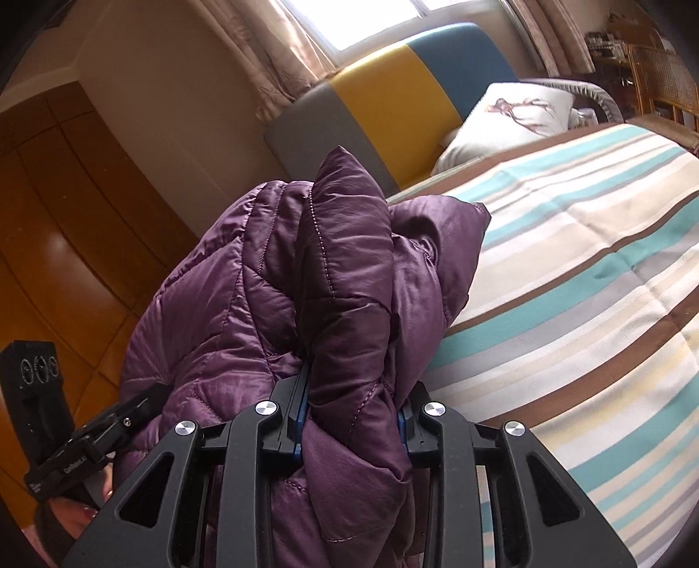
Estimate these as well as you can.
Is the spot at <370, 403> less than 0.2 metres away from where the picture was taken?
Yes.
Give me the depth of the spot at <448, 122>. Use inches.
Approx. 34.8 inches.
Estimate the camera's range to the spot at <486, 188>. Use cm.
Approx. 30.6 centimetres.
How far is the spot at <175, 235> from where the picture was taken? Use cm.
Approx. 150.7 centimetres.
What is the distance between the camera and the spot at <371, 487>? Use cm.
Approx. 6.5 centimetres.
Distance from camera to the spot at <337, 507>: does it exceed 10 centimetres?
No.
